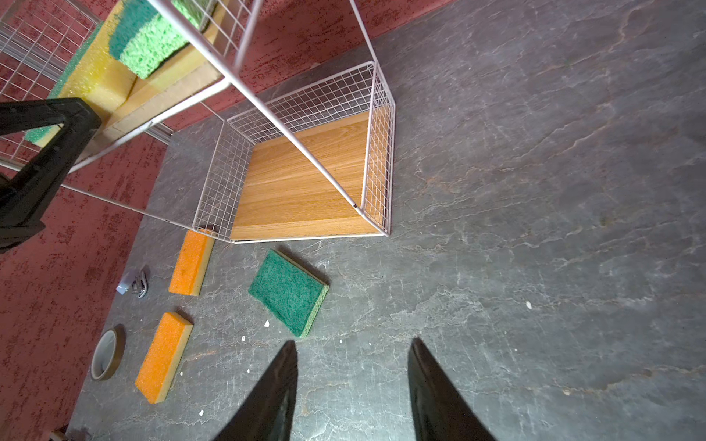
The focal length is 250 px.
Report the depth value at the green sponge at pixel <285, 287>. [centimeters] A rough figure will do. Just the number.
35
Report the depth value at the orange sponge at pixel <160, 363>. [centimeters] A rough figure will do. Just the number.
42
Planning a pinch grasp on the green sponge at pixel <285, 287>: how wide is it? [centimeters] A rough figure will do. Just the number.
7
